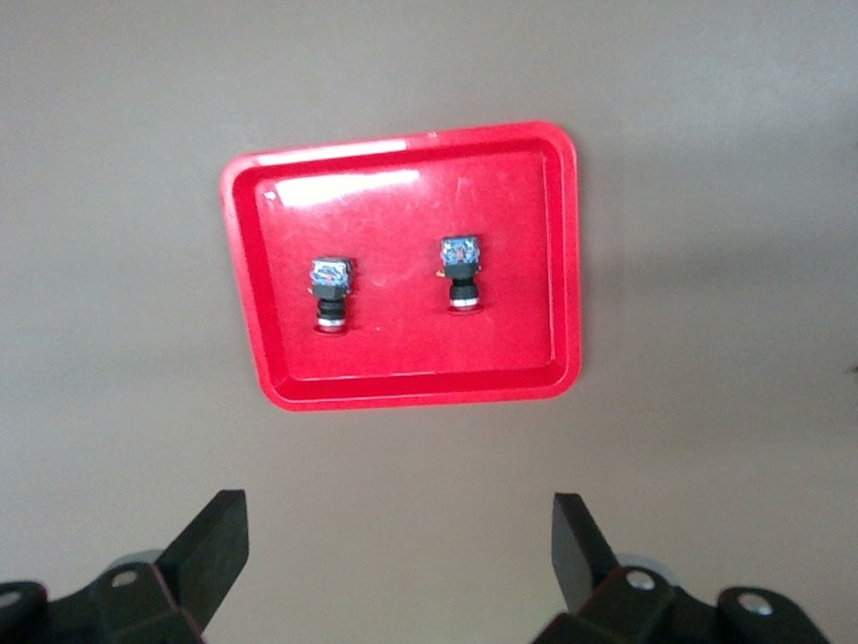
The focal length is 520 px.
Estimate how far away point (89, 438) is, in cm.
61.8
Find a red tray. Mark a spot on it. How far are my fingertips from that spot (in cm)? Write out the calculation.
Where the fingertips would meet: at (400, 524), depth ≈ 16.4 cm
Red tray: at (370, 201), depth ≈ 51.0 cm
Forward = object depth − fingertip depth = 51.0 − 16.4 = 34.6 cm
Right of the fingertips ≈ -5.1 cm
Down from the fingertips ≈ -18.6 cm
Straight-line distance = √(forward² + right² + down²) = √(34.6² + (-5.1)² + (-18.6)²) = 39.6 cm
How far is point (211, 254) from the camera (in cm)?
53.9
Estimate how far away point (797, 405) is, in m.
0.537
